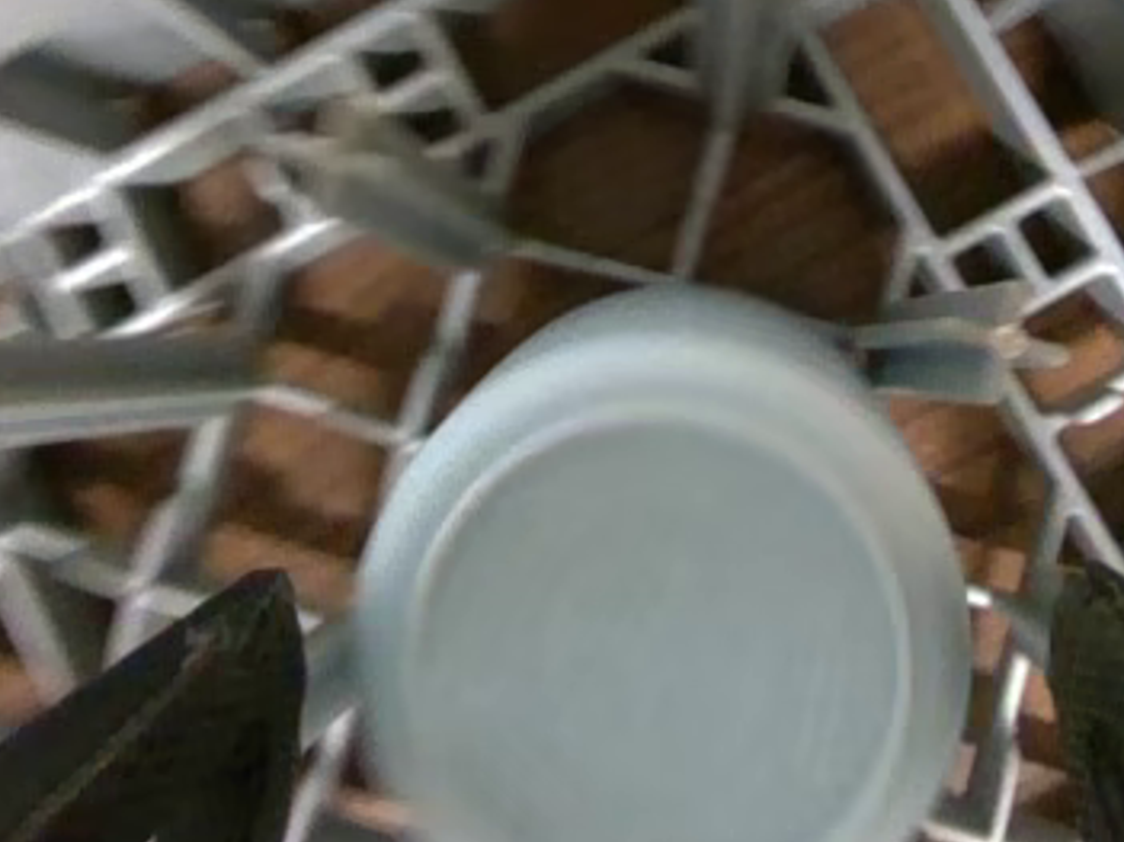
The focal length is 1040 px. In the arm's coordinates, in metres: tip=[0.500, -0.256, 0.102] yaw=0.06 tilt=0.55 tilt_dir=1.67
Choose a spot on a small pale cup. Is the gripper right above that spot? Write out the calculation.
Small pale cup: at (661, 568)
Spot straight below the gripper: (673, 655)
Gap right in the image ≈ -0.001 m
Gap up in the image ≈ 0.009 m
Image right, in the arm's axes = (cos(yaw), sin(yaw)) = (cos(0.06), sin(0.06)) = (0.998, 0.060)
Image up, in the arm's axes = (-sin(yaw), cos(yaw)) = (-0.060, 0.998)
Move = gap right × image right + gap up × image up = -0.001 × (0.998, 0.060) + 0.009 × (-0.060, 0.998) = (-0.002, 0.009) m
New position = tip + move = (0.500, -0.256) + (-0.002, 0.009) = (0.498, -0.247) m
Distance to move = √((-0.002)² + 0.009²) = 0.009 m
Lined up (within 0.02 m)? 0.009 < 0.02, so yes
